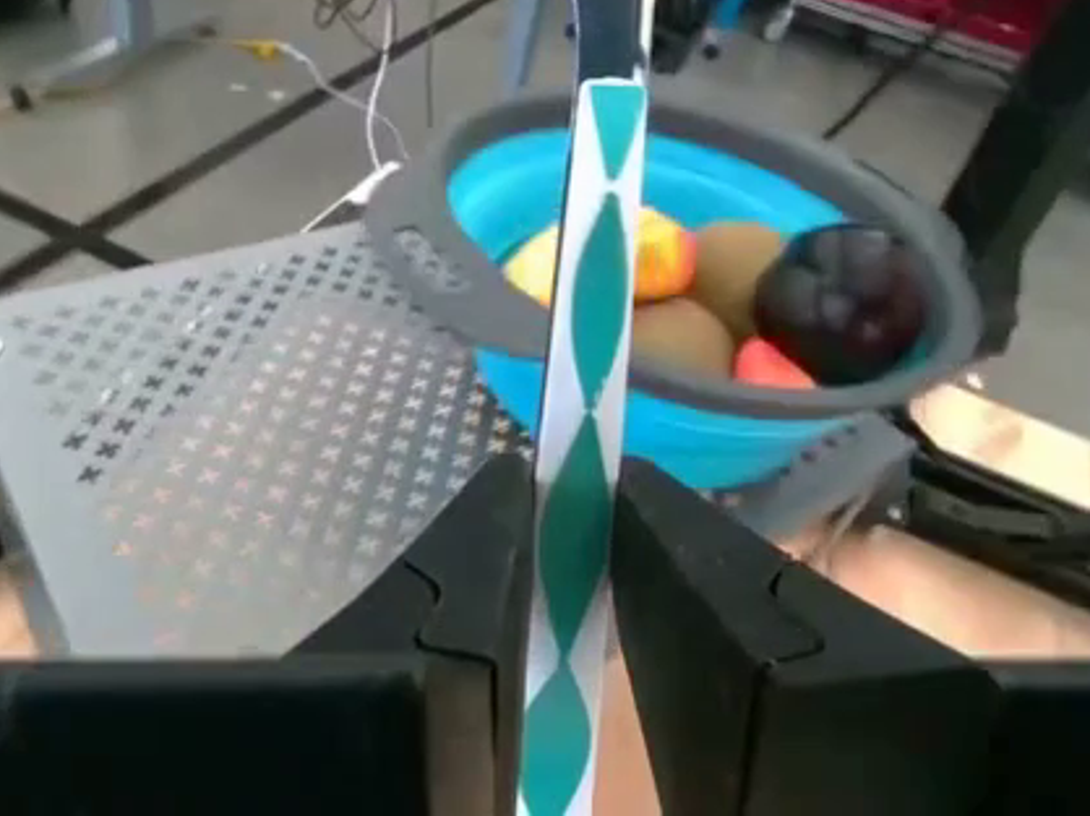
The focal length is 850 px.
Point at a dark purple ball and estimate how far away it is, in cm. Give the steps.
Location: (851, 293)
Edges: (798, 363), (898, 236)
Apparent span = sqrt((898 - 798)**2 + (363 - 236)**2) = 162 px
Physical span ~ 5.5 cm
Distance = focal length * physical span / apparent span = 850 * 5.5 / 162 = 28.9 cm
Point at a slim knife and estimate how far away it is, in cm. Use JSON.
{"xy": [572, 348], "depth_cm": 9.8}
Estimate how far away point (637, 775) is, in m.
0.382
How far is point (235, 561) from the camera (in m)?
0.251
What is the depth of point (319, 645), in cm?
6.2
